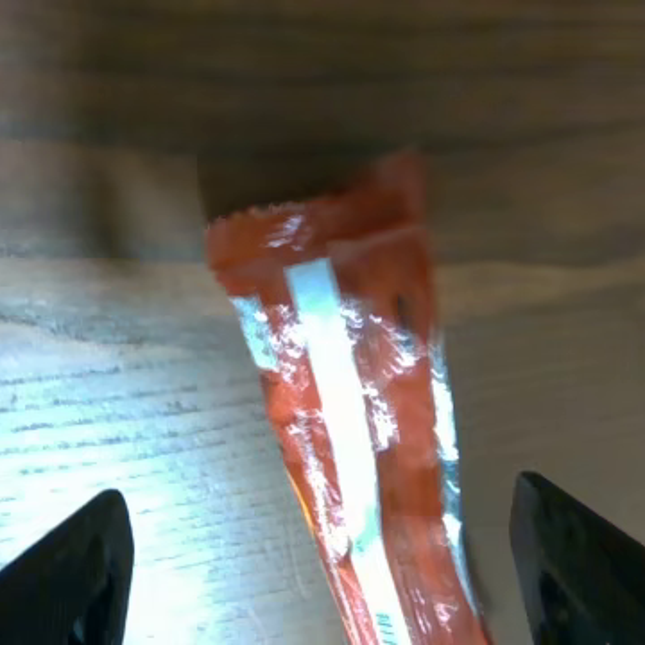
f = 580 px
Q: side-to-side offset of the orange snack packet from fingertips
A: Right 0.3 cm
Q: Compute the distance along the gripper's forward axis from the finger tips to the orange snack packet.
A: 5.5 cm
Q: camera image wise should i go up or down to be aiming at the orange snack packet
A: Up
